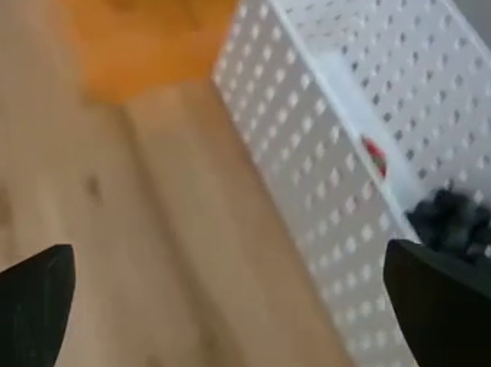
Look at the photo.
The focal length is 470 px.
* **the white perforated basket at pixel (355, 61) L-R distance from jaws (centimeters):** 13.7 to the right
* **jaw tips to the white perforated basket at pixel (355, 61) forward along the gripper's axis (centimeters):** 35.8
